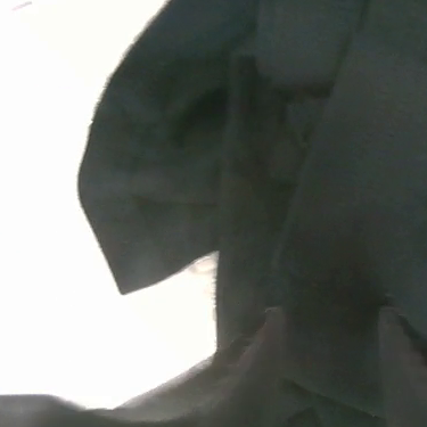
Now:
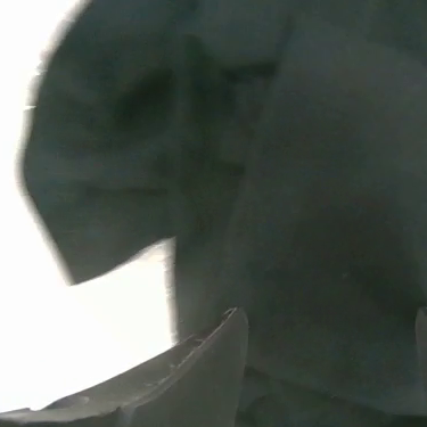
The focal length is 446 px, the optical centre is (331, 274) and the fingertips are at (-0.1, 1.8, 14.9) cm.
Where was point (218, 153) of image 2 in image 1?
[268, 170]
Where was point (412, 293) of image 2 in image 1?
out of view
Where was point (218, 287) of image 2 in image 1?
[265, 297]
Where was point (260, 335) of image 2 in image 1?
[300, 348]
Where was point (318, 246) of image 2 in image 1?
[364, 267]
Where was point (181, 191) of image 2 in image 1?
[231, 206]
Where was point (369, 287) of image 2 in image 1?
[414, 311]
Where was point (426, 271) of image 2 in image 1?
out of view
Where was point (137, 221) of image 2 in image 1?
[187, 234]
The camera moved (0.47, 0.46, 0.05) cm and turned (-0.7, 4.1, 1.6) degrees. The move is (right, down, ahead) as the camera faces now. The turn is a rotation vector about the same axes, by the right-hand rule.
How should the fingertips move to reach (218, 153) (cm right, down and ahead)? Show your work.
Same point in image 1: (268, 170)
Lens distortion: small, but there's too little parallax to triangulate reliably
Depth ≈ 14.2 cm
Right of the camera = (x − centre x) × depth ÷ focal length = (218 − 331) × 14.2 ÷ 446 = -3.6 cm
Down from the camera = (y − centre y) × depth ÷ focal length = (153 − 274) × 14.2 ÷ 446 = -3.9 cm
Offset = (right, down, depth) − fingertips = (-3.6, -3.9, 14.2) − (-0.1, 1.8, 14.9) = (-3.5, -5.7, -0.7) cm
Between the fingers? no
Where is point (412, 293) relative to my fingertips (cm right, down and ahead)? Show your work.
Same point in image 1: out of view, so can't triangulate
Depth ≈ 14.4 cm
Right of the camera = (x − centre x) × depth ÷ focal length = (412 − 331) × 14.4 ÷ 446 = 2.6 cm
Down from the camera = (y − centre y) × depth ÷ focal length = (293 − 274) × 14.4 ÷ 446 = 0.6 cm
Offset = (right, down, depth) − fingertips = (2.6, 0.6, 14.4) − (-0.1, 1.8, 14.9) = (2.7, -1.2, -0.5) cm
Between the fingers? maybe
